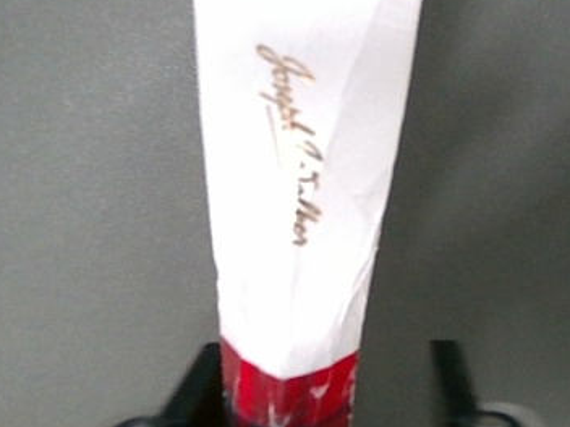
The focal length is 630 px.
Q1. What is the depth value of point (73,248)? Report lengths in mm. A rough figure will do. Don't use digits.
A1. two hundred twenty-eight millimetres

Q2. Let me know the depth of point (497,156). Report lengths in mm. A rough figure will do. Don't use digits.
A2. one hundred ninety-eight millimetres

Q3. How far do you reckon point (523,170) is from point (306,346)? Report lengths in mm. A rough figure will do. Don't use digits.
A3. one hundred twenty-six millimetres

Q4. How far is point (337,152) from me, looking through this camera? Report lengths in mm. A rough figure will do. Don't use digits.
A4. ninety-eight millimetres

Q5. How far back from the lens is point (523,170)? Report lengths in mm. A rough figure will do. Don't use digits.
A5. one hundred ninety-eight millimetres

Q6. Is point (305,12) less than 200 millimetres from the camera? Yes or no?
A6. yes

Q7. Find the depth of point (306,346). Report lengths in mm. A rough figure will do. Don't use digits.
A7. one hundred four millimetres

